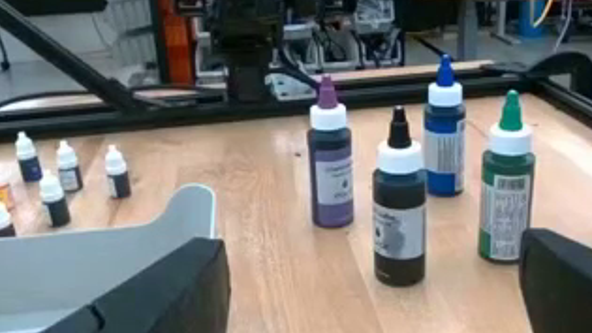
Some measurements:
gripper opening for the small bottle near <401, 162>	1.3 in
the small bottle near <401, 162> overall length	4.7 in
measured depth of the small bottle near <401, 162>	15.0 in
